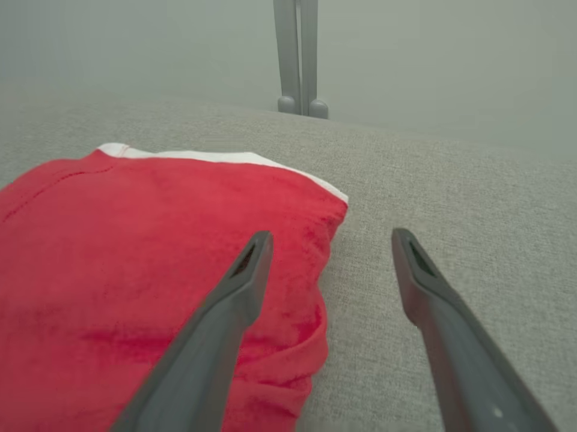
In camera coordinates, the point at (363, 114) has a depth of 59.5 centimetres.
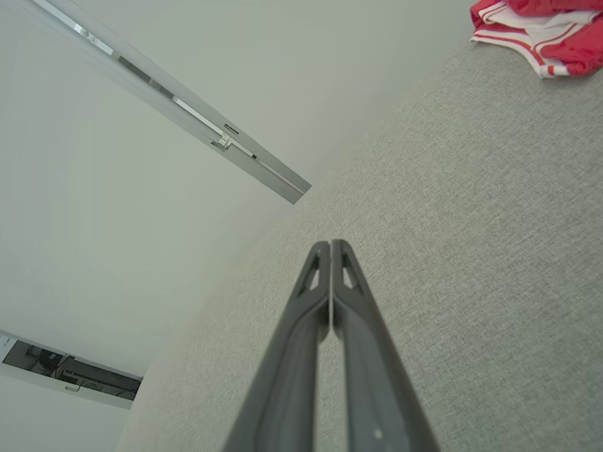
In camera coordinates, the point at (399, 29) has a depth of 62.5 centimetres.
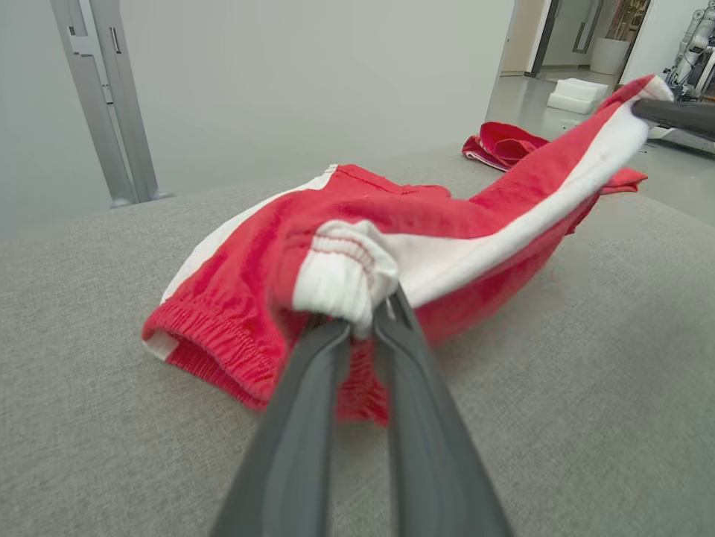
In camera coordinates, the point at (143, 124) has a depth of 58.0 centimetres.
